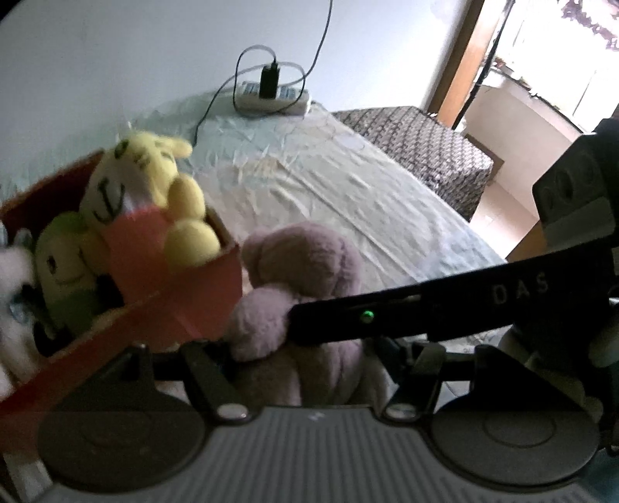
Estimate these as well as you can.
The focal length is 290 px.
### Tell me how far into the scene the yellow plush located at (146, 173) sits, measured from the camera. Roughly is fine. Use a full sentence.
The yellow plush located at (146, 173) has a depth from the camera of 177mm.

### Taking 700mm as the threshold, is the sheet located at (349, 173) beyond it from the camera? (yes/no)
no

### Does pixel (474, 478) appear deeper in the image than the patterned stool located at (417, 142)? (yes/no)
no

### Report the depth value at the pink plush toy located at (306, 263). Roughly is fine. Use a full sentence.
From the lens, the pink plush toy located at (306, 263) is about 124mm away.

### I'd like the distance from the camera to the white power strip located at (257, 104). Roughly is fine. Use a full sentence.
The estimated depth of the white power strip located at (257, 104) from the camera is 540mm.

